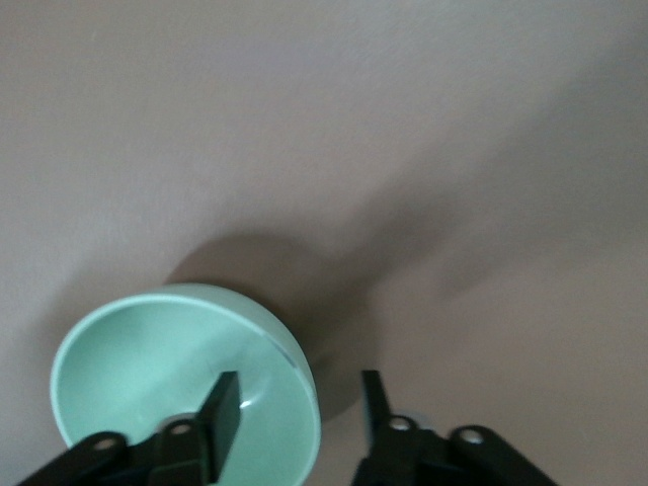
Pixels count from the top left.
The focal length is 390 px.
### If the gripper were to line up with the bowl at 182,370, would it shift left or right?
left

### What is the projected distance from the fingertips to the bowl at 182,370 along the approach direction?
5.7cm

